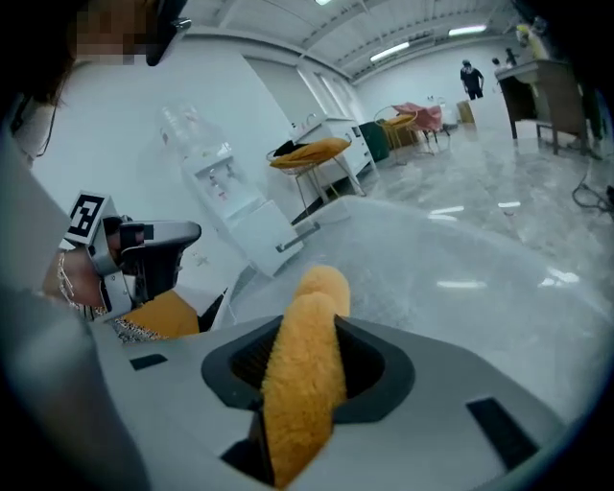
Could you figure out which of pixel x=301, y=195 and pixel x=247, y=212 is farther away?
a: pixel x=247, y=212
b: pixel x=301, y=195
b
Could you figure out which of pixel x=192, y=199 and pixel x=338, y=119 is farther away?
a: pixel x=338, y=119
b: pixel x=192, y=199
a
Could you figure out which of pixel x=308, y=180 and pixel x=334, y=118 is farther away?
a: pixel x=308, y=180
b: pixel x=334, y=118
a
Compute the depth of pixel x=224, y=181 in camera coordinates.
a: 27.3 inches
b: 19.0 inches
a
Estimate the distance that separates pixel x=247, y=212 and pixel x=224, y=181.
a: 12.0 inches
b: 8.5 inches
b
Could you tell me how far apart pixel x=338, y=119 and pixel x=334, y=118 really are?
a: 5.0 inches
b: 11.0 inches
a
